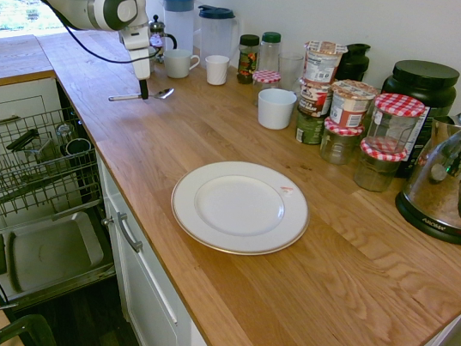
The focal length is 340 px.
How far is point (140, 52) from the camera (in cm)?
84.8
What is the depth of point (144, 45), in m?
0.84
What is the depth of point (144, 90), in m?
0.99
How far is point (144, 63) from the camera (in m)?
0.86
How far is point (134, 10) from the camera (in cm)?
80.2
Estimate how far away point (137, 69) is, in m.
0.86
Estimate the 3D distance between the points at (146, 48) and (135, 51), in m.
0.03
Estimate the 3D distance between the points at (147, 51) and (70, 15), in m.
0.20
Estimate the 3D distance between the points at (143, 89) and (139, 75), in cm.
11.7
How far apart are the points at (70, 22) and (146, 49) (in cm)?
19.1
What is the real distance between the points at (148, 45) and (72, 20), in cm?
18.8
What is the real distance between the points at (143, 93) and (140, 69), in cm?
13.7
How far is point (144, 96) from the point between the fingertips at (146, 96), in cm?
1.3
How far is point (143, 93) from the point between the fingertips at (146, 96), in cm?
2.3
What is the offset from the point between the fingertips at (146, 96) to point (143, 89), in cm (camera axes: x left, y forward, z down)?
0.4, -2.9, -1.6
